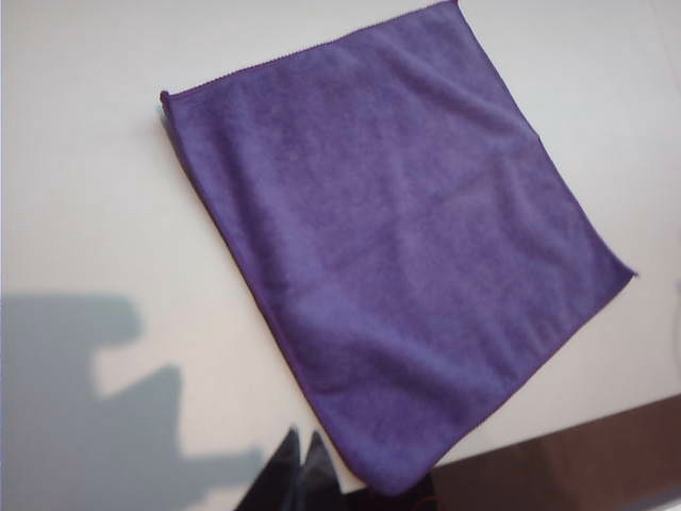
What depth does the camera see the cloth seen at (x=419, y=256) at?
=> Approx. 36.4 cm
What lateral offset do the fingertips have to make up to be aligned with the cloth seen at (x=419, y=256)?
=> Right: 6.0 cm
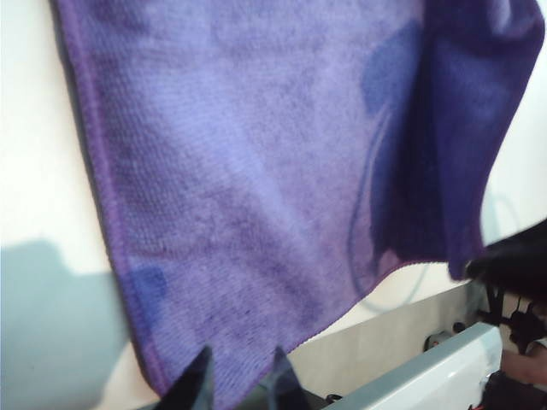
What depth does the camera see the cloth seen at (x=287, y=149) at?
=> Approx. 18.2 cm
What lateral offset do the fingertips have to make up to be aligned with the cloth seen at (x=287, y=149)?
=> Right: 1.1 cm
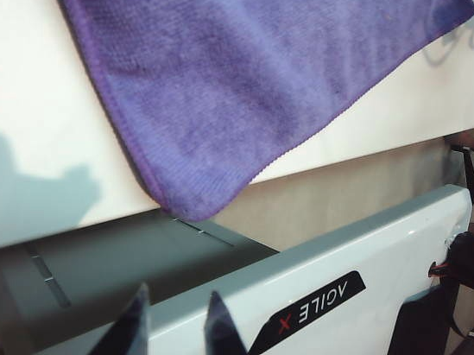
What depth does the camera see the cloth seen at (x=225, y=48) at?
=> Approx. 16.8 cm
What lateral offset do the fingertips have to make up to be aligned with the cloth seen at (x=225, y=48)?
=> Right: 1.2 cm
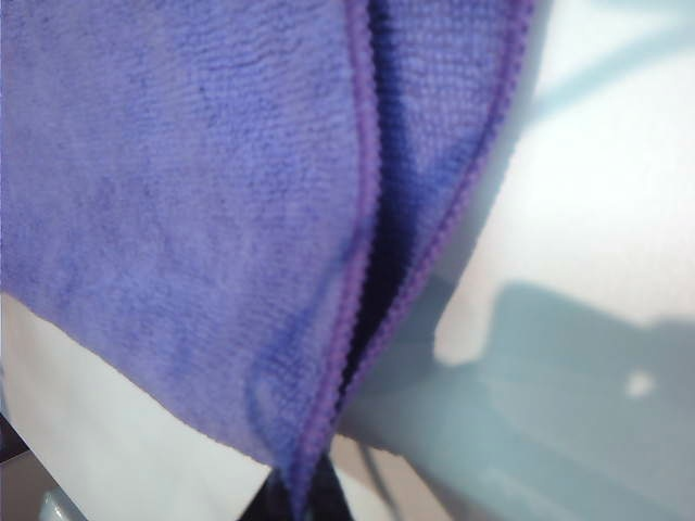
What depth does the camera see the cloth seen at (x=201, y=149) at?
=> Approx. 12.1 cm
What lateral offset do the fingertips have to make up to be aligned with the cloth seen at (x=201, y=149)?
=> Left: 3.0 cm
